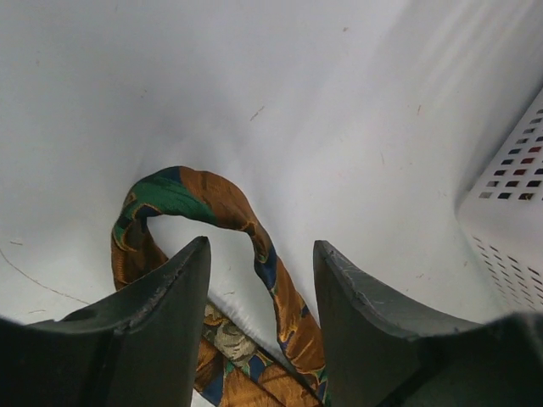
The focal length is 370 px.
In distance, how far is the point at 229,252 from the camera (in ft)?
0.588

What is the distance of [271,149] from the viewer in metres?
0.179

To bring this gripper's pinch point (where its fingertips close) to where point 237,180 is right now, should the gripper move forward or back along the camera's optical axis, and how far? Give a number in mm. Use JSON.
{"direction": "forward", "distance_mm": 23}

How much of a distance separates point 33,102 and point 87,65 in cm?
2.3

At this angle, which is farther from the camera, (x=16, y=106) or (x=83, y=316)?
(x=16, y=106)

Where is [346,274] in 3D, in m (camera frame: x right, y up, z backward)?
(0.021, -0.020, -0.103)

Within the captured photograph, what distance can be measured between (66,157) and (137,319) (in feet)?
0.294

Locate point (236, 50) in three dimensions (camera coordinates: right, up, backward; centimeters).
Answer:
(-1.6, 6.7, -15.9)

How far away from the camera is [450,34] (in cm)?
23.2

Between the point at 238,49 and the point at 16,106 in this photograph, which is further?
the point at 238,49

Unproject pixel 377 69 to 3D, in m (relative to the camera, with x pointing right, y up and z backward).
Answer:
(0.059, 0.075, -0.205)

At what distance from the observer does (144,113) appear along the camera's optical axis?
14.4 centimetres

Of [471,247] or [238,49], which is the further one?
[471,247]

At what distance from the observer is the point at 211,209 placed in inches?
5.40

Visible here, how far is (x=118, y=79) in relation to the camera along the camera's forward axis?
13.7cm

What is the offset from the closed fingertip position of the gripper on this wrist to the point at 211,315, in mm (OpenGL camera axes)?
(-24, -37, -28)

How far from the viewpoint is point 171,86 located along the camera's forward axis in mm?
148

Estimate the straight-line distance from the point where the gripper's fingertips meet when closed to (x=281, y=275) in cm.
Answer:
4.3

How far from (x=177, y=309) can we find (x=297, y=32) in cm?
14.0

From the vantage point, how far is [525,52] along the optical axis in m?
0.281

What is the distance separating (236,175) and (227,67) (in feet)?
0.157

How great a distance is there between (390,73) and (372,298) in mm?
165

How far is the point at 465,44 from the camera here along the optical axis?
0.792 ft

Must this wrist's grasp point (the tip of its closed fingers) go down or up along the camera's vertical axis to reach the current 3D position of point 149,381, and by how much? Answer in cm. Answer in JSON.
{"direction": "down", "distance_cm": 1.7}

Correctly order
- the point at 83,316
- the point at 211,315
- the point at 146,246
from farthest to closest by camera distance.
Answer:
the point at 211,315, the point at 146,246, the point at 83,316

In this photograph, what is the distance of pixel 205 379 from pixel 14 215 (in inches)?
4.43

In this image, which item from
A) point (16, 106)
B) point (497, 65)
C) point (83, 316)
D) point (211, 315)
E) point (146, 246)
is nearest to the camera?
point (83, 316)
